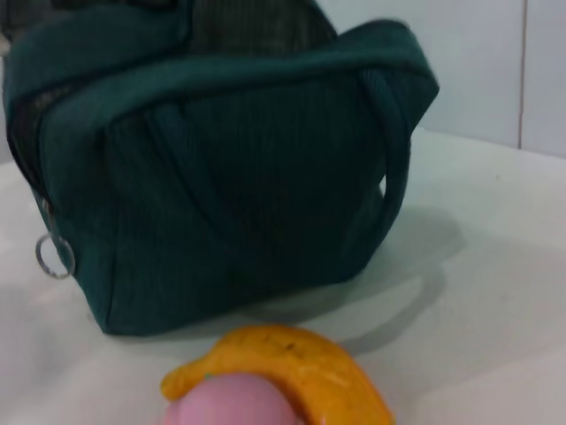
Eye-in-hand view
Q1. Distance from camera: which is greater, the bag @ [221, 177] or the spot at pixel [453, 104]?
A1. The spot at pixel [453, 104]

Q2. Do you think the spot at pixel [143, 308] or the spot at pixel [519, 30] is closer to the camera?
A2. The spot at pixel [143, 308]

Q3. Estimate depth: the spot at pixel [426, 264].
A3. About 38.3cm

Q4. Could you check if the spot at pixel [132, 321] is closer to the camera than 80cm? (Y/N)
A4. Y

